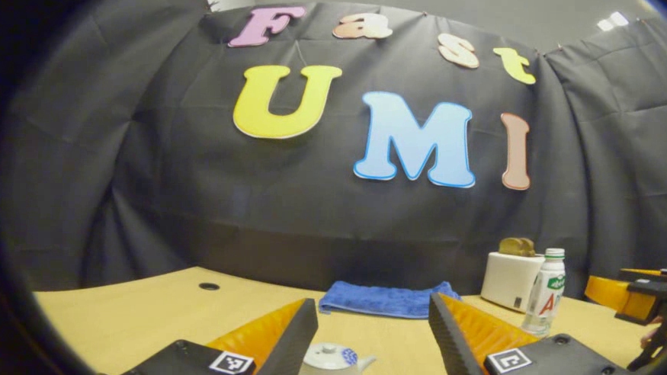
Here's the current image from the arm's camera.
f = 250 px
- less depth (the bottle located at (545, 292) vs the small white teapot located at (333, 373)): small white teapot
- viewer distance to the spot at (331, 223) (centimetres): 67
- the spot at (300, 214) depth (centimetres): 68
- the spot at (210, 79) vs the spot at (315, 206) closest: spot at (315, 206)
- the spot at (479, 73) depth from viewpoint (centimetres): 76
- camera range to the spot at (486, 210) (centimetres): 65
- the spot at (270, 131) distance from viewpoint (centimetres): 73
